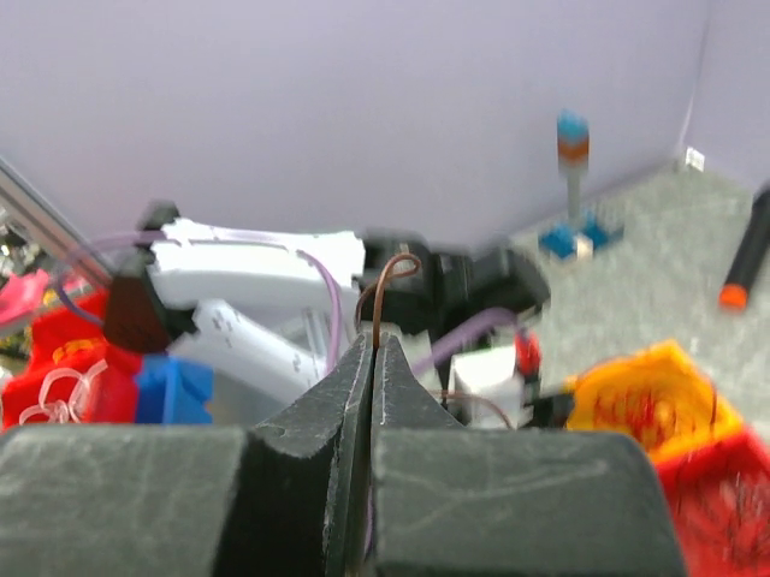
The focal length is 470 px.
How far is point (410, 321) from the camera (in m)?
0.408
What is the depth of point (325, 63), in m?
0.621
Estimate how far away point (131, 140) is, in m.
0.609
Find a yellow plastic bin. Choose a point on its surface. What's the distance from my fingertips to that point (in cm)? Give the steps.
Where the fingertips would meet: pixel (377, 344), depth ≈ 14.9 cm
Yellow plastic bin: pixel (651, 396), depth ≈ 59.2 cm
Forward = object depth - fingertip depth = 59.2 - 14.9 = 44.3 cm
Right of the fingertips ≈ 33.0 cm
Down from the fingertips ≈ 12.1 cm
Distance = sqrt(forward^2 + right^2 + down^2) = sqrt(44.3^2 + 33.0^2 + 12.1^2) = 56.5 cm
